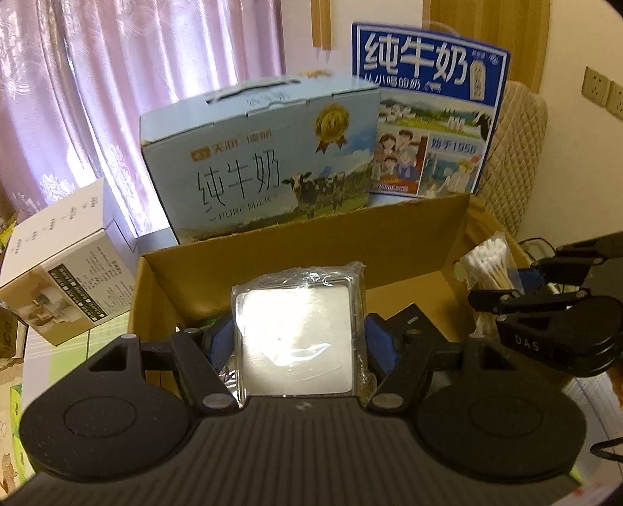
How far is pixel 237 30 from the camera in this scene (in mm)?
842

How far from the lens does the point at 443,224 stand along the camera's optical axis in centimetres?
28.3

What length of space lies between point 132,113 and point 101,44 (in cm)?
33.9

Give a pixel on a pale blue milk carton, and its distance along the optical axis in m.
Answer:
(265, 156), 0.286 m

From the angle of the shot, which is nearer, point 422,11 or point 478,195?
point 422,11

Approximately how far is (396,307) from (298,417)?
0.949 ft

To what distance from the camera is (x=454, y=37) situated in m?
0.262

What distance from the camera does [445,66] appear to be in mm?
294

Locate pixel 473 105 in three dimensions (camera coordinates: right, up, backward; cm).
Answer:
(23.8, 19.9, -32.1)

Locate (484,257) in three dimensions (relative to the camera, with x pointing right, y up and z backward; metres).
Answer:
(0.135, -0.007, -0.187)

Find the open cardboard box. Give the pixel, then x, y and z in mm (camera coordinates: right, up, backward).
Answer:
(409, 230), at (106, 17, -278)

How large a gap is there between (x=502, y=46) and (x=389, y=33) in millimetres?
383

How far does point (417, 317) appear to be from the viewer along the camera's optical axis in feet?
0.859

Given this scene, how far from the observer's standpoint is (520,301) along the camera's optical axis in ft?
0.458

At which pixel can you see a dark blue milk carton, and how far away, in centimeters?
(428, 109), 34.6 centimeters

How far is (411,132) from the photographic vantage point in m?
0.378

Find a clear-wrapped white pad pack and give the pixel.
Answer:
[296, 335]

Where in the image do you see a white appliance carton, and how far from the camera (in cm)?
[66, 269], 23.7 cm

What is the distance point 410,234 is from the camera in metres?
0.284

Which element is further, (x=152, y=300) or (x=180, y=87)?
(x=180, y=87)

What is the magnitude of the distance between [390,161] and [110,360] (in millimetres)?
433
